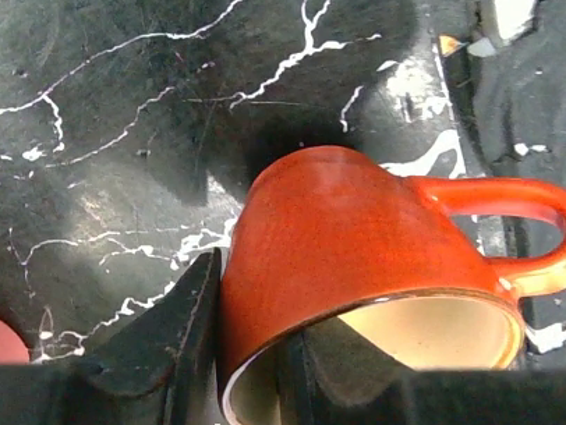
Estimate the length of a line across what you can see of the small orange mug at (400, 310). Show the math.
True span: about 6.2 cm
Edge pixels: (223, 280), (524, 331)
Span in the image = sqrt((524 - 223)^2 + (331 - 280)^2) = 305 px
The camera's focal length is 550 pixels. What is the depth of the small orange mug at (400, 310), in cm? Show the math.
Distance from the camera = focal length * true span / span in the image = 550 * 6.2 / 305 = 11.2 cm
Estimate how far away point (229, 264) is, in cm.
12.4
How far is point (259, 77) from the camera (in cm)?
13.5
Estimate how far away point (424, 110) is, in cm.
14.9
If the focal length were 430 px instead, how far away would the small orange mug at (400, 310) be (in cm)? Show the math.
Distance from the camera = focal length * true span / span in the image = 430 * 6.2 / 305 = 8.7 cm
